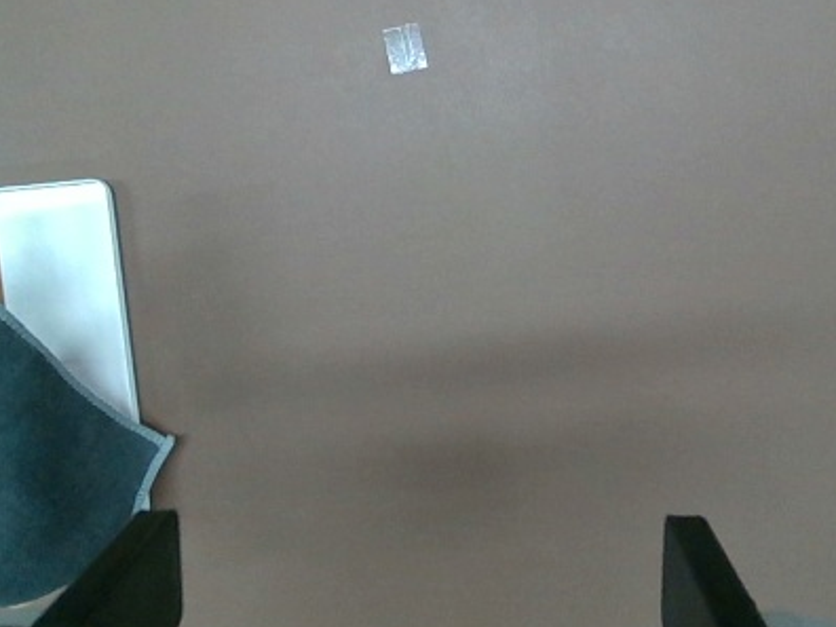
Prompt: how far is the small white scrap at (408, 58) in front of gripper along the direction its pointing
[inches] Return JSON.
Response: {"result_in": 15.4}

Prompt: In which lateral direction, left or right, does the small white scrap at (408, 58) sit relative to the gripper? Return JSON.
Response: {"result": "left"}

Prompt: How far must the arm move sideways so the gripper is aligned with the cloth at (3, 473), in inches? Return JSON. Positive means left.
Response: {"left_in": 10.1}

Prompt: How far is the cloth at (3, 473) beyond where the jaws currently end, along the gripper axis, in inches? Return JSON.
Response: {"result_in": 11.1}

